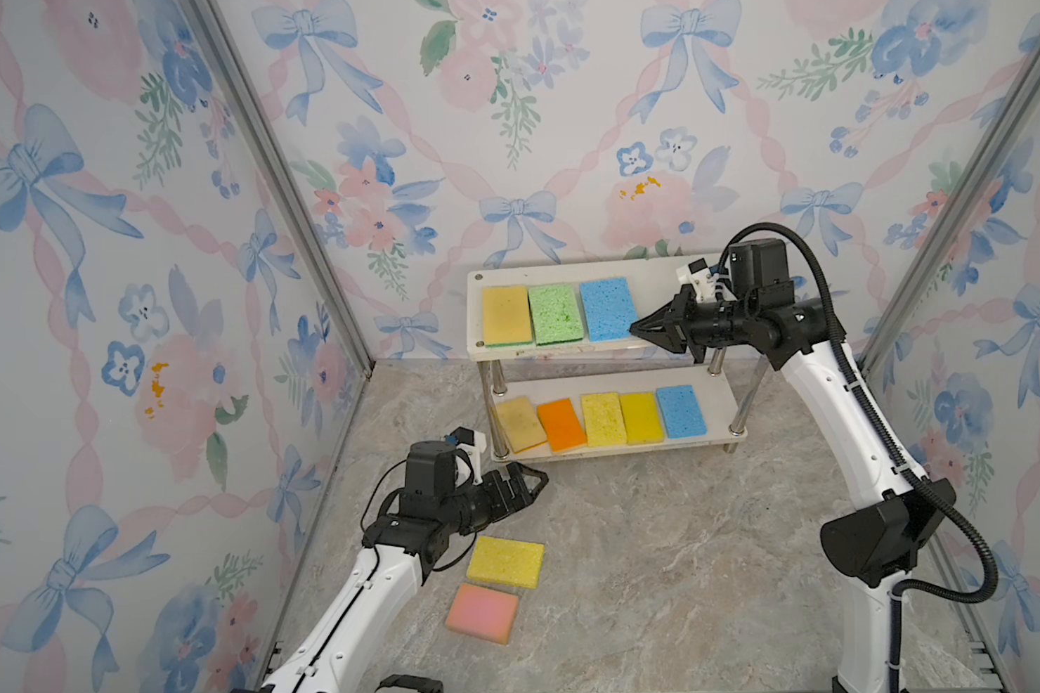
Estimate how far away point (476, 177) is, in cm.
93.7
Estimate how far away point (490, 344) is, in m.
0.764
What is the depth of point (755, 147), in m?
0.897
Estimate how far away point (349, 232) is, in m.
1.008
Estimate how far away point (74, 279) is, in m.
0.538
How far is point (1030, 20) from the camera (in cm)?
75.4
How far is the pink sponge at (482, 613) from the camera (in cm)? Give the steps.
Edges: (451, 605), (514, 621)
True span ~ 11.2 cm
Span in pixels = sqrt((514 - 451)**2 + (621 - 605)**2) = 65 px
Focal length ~ 520 px
Distance from the camera = focal length * true span / span in pixels = 520 * 11.2 / 65 = 89.6 cm
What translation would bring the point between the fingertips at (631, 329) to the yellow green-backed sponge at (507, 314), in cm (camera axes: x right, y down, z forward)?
-18.5, -2.5, 1.7
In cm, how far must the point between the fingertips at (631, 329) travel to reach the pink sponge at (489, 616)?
51.2
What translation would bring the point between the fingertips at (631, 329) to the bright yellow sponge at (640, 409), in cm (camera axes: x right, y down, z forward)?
4.1, 11.4, 27.0
